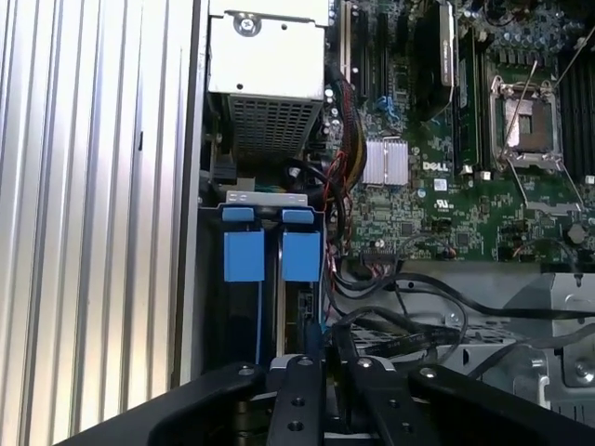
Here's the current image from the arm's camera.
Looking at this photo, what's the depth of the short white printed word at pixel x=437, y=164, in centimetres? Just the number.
35.9
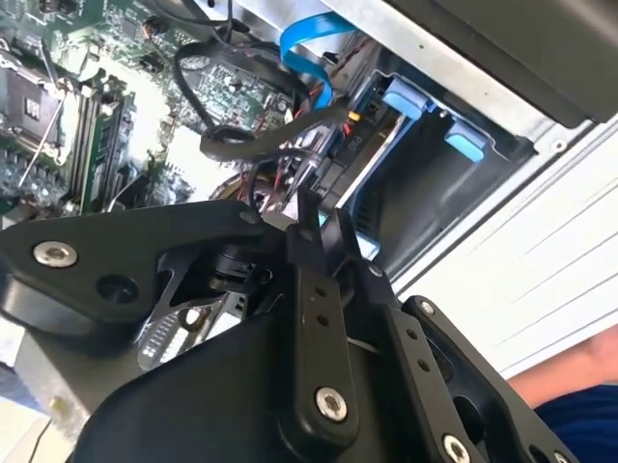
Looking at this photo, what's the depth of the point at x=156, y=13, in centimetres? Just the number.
28.4
